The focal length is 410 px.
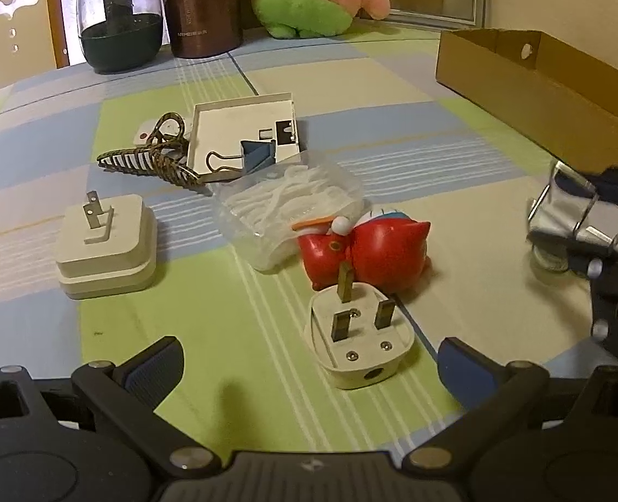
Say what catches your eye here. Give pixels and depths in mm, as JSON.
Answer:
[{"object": "cardboard box", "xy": [541, 97], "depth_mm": 310}, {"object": "worktop", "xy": [476, 201], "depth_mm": 280}, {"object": "white three-pin plug", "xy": [359, 338], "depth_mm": 182}]

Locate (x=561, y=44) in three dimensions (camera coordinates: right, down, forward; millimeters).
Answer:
(352, -285, 435)

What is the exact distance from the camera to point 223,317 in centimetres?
21.2

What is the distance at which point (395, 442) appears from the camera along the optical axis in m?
0.163

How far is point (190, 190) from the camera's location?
29.0cm

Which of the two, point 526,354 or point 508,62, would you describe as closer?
point 526,354

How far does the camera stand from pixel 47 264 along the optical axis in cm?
23.5

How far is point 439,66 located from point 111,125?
366 millimetres

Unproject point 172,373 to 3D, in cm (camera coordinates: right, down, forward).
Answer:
(-4.6, 4.1, 12.7)

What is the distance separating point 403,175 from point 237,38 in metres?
0.376

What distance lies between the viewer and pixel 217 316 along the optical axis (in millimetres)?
212

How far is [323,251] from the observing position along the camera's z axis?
8.18 inches

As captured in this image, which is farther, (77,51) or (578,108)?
(77,51)

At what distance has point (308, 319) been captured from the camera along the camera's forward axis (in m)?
0.194

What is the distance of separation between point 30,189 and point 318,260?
0.884 feet

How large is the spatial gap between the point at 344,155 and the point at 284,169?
0.074 metres

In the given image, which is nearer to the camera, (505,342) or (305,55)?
(505,342)

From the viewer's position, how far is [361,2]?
52.3 cm
